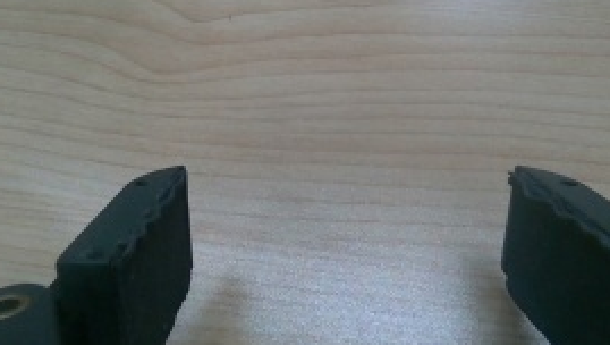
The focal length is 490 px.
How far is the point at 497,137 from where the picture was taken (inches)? 5.2 in
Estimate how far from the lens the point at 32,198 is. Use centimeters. 13.3 cm
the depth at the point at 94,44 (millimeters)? 166 mm
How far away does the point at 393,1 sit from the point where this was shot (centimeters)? 16.5 cm
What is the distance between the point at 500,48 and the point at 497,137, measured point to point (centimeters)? 3.4 cm
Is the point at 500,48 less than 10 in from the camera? Yes
